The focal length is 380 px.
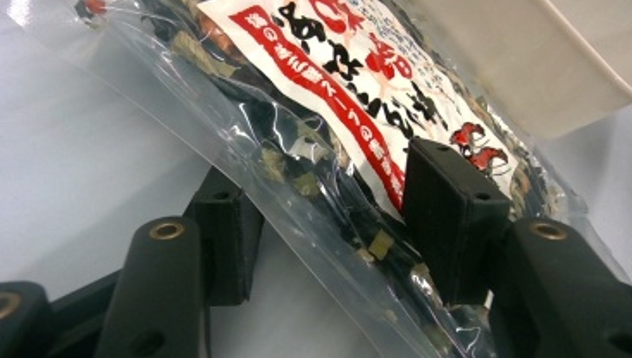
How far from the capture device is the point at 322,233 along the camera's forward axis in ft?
0.30

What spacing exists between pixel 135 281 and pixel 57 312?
0.047ft

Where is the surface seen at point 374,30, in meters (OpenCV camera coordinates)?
(0.021, -0.054, 0.138)

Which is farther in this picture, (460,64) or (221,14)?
(460,64)

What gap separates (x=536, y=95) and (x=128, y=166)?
0.19 m

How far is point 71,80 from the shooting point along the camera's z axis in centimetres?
10.2

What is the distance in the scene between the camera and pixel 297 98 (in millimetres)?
98

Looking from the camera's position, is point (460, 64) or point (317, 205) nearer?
point (317, 205)

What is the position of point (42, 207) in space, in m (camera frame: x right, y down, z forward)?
(-0.064, 0.007, 0.086)

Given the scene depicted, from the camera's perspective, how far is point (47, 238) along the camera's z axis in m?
0.08

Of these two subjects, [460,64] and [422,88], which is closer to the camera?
[422,88]

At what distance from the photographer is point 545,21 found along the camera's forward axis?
17.1 centimetres

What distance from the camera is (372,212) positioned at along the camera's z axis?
0.323 ft

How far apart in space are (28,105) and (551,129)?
0.739 ft

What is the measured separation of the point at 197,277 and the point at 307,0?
91 mm

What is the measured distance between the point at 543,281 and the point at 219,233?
0.199 feet

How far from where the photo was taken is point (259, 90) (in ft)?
0.31

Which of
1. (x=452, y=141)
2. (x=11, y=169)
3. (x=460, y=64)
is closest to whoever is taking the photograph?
(x=11, y=169)

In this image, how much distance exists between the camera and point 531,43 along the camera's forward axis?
178 millimetres

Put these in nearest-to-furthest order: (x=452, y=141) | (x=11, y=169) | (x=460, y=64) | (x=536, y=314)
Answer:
1. (x=536, y=314)
2. (x=11, y=169)
3. (x=452, y=141)
4. (x=460, y=64)

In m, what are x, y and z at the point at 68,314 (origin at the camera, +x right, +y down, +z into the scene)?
(-0.041, 0.022, 0.060)

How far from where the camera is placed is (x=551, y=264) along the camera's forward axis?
2.55 inches

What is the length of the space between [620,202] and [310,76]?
0.855ft
